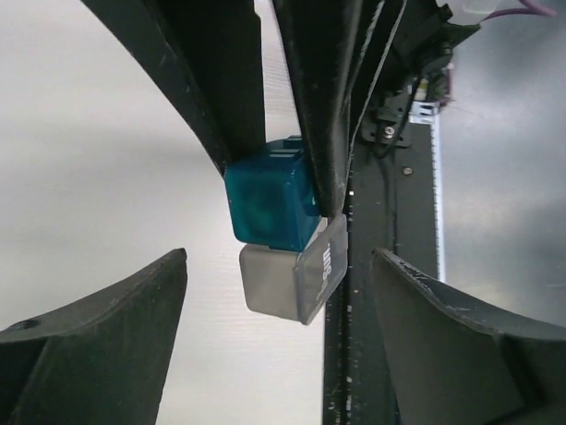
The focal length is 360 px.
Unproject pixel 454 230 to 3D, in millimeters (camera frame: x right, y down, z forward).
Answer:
(222, 23, 465)

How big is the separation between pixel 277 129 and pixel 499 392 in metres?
0.392

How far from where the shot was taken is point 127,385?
91mm

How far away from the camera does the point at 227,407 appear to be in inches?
14.29

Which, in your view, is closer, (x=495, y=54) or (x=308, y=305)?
(x=308, y=305)

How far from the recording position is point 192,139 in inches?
15.76

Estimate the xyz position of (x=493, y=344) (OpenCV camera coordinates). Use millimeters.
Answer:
(36, 23, 61)

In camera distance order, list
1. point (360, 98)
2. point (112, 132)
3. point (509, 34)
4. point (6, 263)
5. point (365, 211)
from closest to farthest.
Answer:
point (360, 98) < point (6, 263) < point (112, 132) < point (365, 211) < point (509, 34)

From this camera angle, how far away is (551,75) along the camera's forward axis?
22.00 inches

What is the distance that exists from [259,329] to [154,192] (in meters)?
0.183

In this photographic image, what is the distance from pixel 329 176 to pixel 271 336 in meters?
0.311

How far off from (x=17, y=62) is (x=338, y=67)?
0.420 m

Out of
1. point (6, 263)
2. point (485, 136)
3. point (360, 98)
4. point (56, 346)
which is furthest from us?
point (485, 136)

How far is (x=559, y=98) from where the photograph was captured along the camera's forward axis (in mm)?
554

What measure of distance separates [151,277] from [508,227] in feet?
1.679

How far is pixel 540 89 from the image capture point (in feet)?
1.795

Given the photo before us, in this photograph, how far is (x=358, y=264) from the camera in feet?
1.396

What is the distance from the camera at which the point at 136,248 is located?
1.203 ft

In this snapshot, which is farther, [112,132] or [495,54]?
[495,54]

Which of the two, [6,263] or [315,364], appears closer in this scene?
[6,263]

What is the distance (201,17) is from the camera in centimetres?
9.8

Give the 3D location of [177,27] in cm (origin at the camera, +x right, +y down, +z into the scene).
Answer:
(-2.6, -4.6, 8.9)

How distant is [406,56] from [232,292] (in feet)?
1.011
